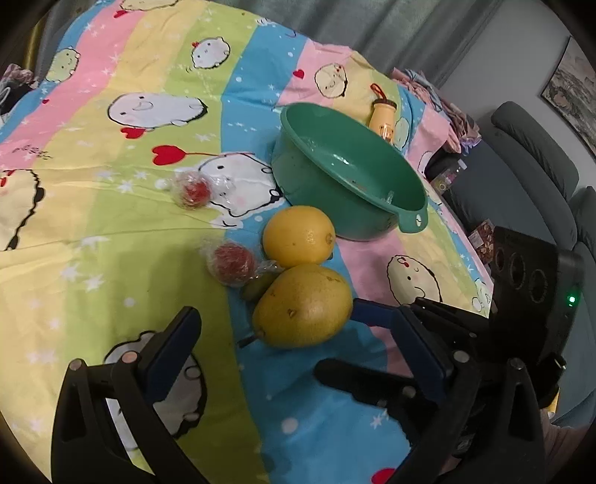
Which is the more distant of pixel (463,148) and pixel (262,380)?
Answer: Pixel (463,148).
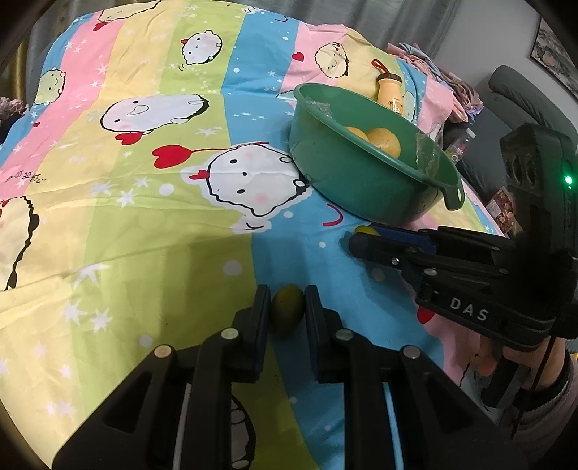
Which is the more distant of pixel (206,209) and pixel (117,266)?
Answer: Pixel (206,209).
